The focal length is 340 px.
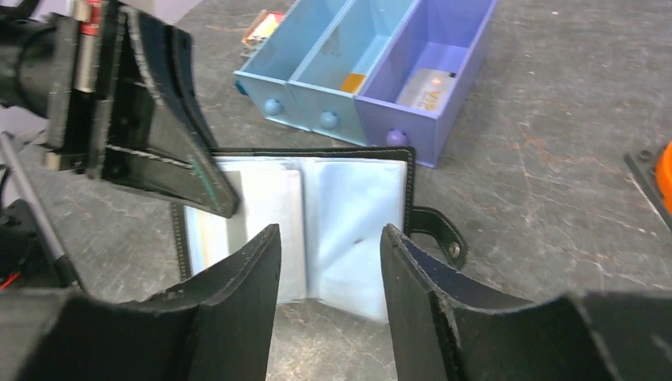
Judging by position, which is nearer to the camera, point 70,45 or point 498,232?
point 70,45

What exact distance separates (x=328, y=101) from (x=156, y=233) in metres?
0.245

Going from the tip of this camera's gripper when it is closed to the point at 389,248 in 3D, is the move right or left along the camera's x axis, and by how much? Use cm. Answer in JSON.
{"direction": "right", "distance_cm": 2.2}

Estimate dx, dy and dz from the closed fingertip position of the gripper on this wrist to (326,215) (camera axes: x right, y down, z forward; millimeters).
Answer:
(-4, -2, 63)

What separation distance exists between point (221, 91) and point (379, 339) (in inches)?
15.19

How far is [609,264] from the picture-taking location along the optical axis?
0.253 m

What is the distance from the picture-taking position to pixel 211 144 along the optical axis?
0.214 metres

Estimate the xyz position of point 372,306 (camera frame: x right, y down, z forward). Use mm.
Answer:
(23, 71, 211)

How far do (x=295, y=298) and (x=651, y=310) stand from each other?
0.202m

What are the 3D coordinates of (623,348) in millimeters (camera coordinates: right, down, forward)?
(26, 14, 31)

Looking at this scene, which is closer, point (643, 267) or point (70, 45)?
point (70, 45)

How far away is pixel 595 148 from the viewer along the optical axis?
0.299 meters

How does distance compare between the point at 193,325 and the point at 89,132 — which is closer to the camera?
the point at 193,325

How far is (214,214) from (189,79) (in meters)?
0.089

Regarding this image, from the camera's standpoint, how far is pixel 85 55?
0.582 ft

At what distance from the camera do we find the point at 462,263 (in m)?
0.211

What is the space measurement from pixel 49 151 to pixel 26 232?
348 mm

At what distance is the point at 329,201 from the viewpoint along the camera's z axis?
21.0 centimetres

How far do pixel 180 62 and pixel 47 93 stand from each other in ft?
0.240

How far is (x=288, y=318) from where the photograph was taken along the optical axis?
0.979 ft

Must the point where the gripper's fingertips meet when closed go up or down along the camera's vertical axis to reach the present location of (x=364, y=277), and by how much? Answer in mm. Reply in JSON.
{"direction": "down", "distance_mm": 36}

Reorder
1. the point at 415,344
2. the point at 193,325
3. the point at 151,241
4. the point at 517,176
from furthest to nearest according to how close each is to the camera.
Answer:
the point at 151,241 → the point at 517,176 → the point at 415,344 → the point at 193,325

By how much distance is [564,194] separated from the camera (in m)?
0.287

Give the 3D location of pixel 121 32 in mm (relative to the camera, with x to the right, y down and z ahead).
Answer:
(-113, -85, 181)

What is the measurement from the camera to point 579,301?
0.113 feet

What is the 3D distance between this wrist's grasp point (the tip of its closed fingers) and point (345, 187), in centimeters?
6.2

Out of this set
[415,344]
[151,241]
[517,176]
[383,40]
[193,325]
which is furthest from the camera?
[383,40]
